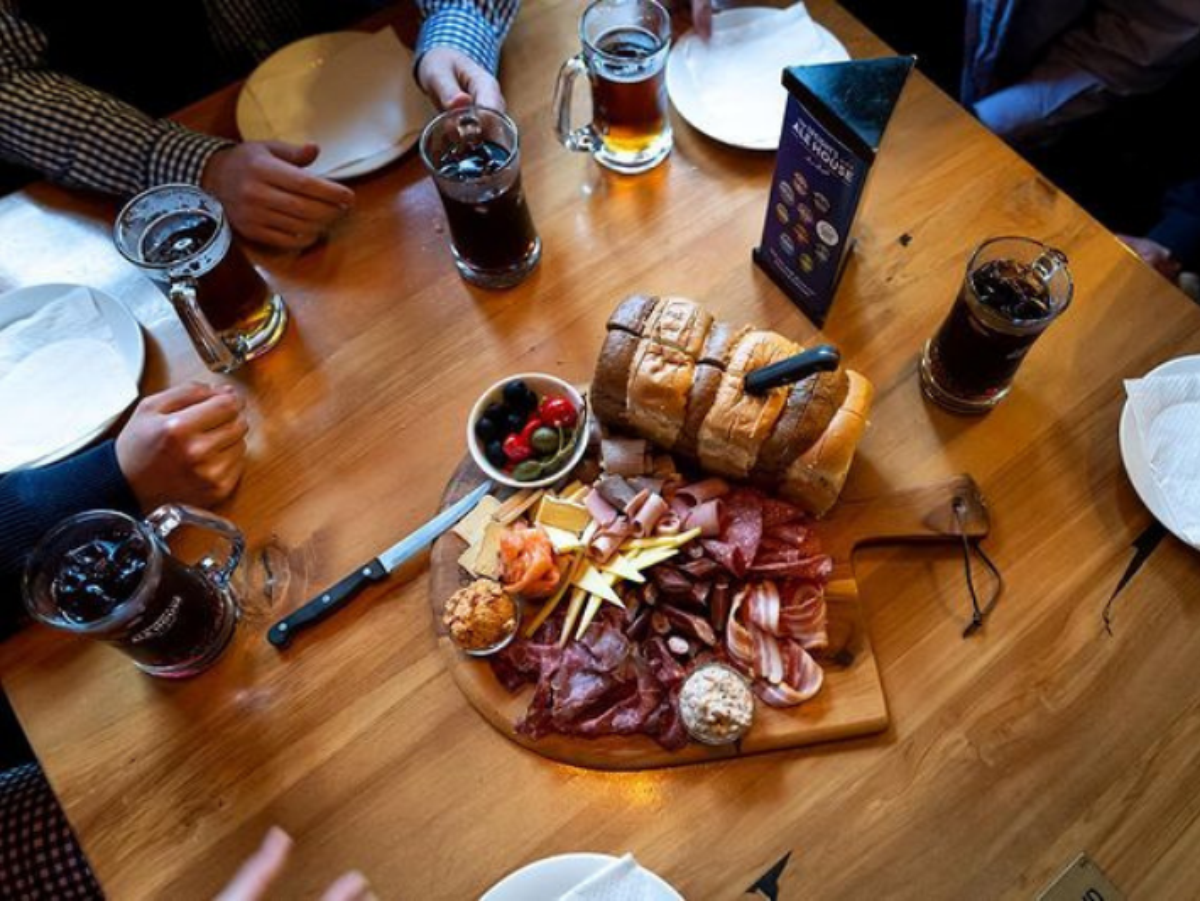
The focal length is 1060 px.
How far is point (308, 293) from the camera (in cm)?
102.4
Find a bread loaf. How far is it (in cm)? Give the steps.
Pixel: (714, 404)
Opposite edges: (602, 344), (852, 458)
Size in the image = √((852 - 602)² + (458 - 344)²) = 275 px
True size ≈ 22.8 cm
Depth = focal length · true size / size in the image = 1060 · 22.8 / 275 = 87.9 cm
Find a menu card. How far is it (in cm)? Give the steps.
Pixel: (823, 171)
Opposite edges: (790, 296), (861, 60)
Size in the image = √((861 - 790)² + (296 - 60)²) = 246 px
True size ≈ 20.7 cm
Depth = focal length · true size / size in the image = 1060 · 20.7 / 246 = 89.2 cm
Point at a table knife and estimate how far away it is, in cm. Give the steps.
Pixel: (374, 570)
Opposite edges: (269, 641), (492, 485)
Size in the image = √((492 - 269)² + (641 - 485)²) = 272 px
True size ≈ 22.7 cm
Depth = focal length · true size / size in the image = 1060 · 22.7 / 272 = 88.5 cm
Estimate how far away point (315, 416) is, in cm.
96.9
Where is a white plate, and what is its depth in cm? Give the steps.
Pixel: (561, 878)
Opposite edges: (484, 893), (675, 890)
Size in the image = √((675 - 484)² + (893 - 890)²) = 191 px
True size ≈ 14.0 cm
Depth = focal length · true size / size in the image = 1060 · 14.0 / 191 = 77.7 cm
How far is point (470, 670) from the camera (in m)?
0.862
